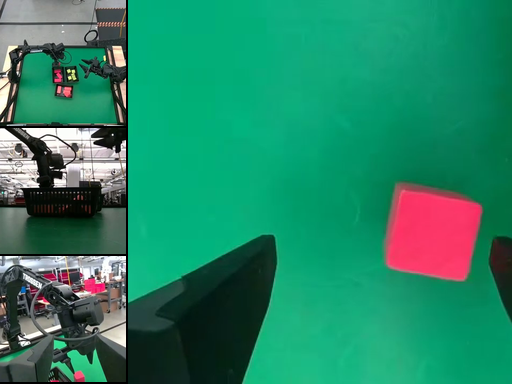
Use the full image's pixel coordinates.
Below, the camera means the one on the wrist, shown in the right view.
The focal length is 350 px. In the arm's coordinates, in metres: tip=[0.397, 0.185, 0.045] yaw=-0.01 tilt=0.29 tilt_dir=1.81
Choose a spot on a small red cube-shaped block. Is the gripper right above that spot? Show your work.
Small red cube-shaped block: pixel (433, 232)
Where the gripper would land: (386, 247)
Error right in the picture ~ 0.016 m
Error up in the picture ~ 0.006 m
Picture right, in the arm's axes = (cos(yaw), sin(yaw)) = (cos(-0.01), sin(-0.01)) = (1.000, -0.010)
Picture up, in the arm's axes = (-sin(yaw), cos(yaw)) = (0.010, 1.000)
Move = error right * picture right + error up * picture up = 0.016 * (1.000, -0.010) + 0.006 * (0.010, 1.000) = (0.016, 0.006) m
Target = tip + move = (0.397, 0.185) + (0.016, 0.006) = (0.413, 0.191) m
Length of the move = sqrt(0.016**2 + 0.006**2) = 0.017 m
Lined up (within 0.02 m)? 0.017 < 0.02, so yes
